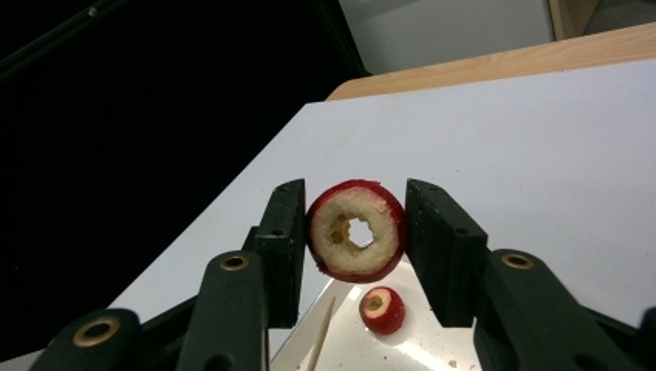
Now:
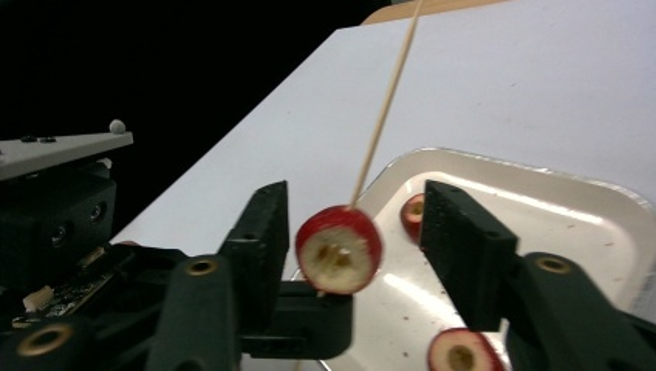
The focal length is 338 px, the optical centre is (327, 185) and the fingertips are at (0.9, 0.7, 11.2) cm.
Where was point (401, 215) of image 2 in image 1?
[360, 310]
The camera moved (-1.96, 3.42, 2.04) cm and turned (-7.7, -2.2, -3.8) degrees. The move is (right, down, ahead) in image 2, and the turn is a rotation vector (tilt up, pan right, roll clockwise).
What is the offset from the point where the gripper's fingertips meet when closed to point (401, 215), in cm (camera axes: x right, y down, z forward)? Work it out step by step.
In image 1: (360, 310)
Lens distortion: small
Without the rotation = (360, 310) rotated by (7.7, 2.2, 3.8) degrees = (365, 263)
Parallax in y = 263 − 215 = 48 px
Pixels from centre = 263 − 185 = 78 px
Depth = (focal length × move down − pixels from centre × move ahead) ÷ parallax = (338 × 3.42 − 78 × 2.04) ÷ 48 = (1155.96 − 159.12) ÷ 48 = 996.84 ÷ 48 = 20.8 cm
Right of the camera = (x − centre x) × depth ÷ focal length = (401 − 327) × 20.8 ÷ 338 = 4.6 cm
Down from the camera = (y − centre y) × depth ÷ focal length = (215 − 185) × 20.8 ÷ 338 = 1.8 cm
Offset = (right, down, depth) − fingertips = (4.6, 1.8, 20.8) − (0.9, 0.7, 11.2) = (3.7, 1.1, 9.6) cm
Between the fingers? no
